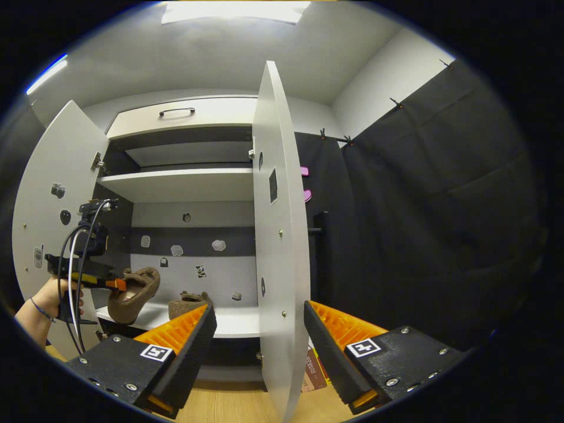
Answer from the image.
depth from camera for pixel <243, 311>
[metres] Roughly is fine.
0.54 metres.

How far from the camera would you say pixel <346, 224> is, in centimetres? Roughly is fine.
Depth: 101 centimetres.

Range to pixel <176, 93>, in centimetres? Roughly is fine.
The camera is 170 centimetres from pixel <176, 93>.

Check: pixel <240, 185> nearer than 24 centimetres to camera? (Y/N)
N.

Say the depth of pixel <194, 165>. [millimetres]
Around 700 millimetres.

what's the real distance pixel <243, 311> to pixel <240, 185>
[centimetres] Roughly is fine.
Around 47 centimetres, point to point.

